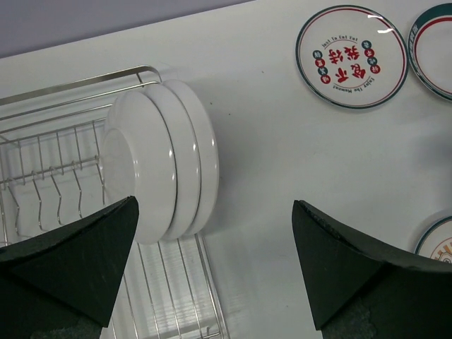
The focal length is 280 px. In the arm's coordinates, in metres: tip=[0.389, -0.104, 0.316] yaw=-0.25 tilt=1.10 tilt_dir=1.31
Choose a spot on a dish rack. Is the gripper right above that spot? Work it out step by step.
Dish rack: at (42, 170)
Where the gripper would land: (219, 223)
Offset right in the image ≈ -0.292 m
Offset up in the image ≈ 0.079 m
Image right, in the arm's axes = (cos(yaw), sin(yaw)) = (cos(-0.25), sin(-0.25)) = (0.969, -0.247)
Image up, in the arm's axes = (-sin(yaw), cos(yaw)) = (0.247, 0.969)
Move = offset right × image right + offset up × image up = -0.292 × (0.969, -0.247) + 0.079 × (0.247, 0.969) = (-0.263, 0.149) m
New position = tip + move = (0.389, -0.104) + (-0.263, 0.149) = (0.126, 0.045) m
Distance to move = √((-0.263)² + 0.149²) = 0.302 m
Lined up (within 0.02 m)? 0.302 ≥ 0.02, so no
